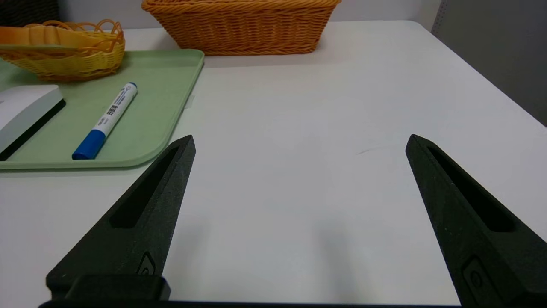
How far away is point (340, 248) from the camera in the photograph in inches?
7.61

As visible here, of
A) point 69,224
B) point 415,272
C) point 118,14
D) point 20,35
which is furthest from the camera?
point 118,14

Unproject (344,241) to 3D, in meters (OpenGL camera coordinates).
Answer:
(0.049, -0.061, -0.197)

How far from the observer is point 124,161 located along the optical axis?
0.26 m

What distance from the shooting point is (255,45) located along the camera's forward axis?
17.25 inches

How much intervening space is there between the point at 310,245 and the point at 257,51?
347 millimetres

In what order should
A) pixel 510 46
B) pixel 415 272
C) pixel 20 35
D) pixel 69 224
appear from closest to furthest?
1. pixel 415 272
2. pixel 69 224
3. pixel 20 35
4. pixel 510 46

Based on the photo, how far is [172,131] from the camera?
0.30 metres

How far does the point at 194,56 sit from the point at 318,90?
21.6cm

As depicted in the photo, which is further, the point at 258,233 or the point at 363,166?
the point at 363,166

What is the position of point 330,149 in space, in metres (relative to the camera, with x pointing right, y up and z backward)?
(0.053, 0.006, -0.271)

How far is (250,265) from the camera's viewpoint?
186 millimetres

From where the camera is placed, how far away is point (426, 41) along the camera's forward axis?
1.558 ft

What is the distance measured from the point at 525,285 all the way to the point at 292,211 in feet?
0.54

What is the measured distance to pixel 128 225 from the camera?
7.9 cm

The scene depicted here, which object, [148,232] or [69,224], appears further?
[69,224]

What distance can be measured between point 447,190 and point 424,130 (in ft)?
0.76

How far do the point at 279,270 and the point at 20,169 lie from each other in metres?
0.27

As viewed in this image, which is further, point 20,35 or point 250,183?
point 20,35

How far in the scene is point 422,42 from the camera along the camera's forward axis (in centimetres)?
47.2

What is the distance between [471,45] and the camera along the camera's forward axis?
2.063ft

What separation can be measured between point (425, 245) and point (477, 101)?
23.4cm

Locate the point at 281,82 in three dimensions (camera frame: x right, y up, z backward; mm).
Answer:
(8, 99, -377)
